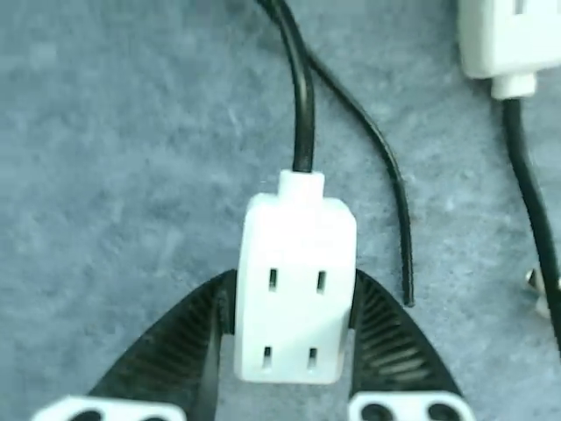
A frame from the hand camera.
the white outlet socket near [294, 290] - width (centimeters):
3.2
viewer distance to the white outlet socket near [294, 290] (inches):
4.2
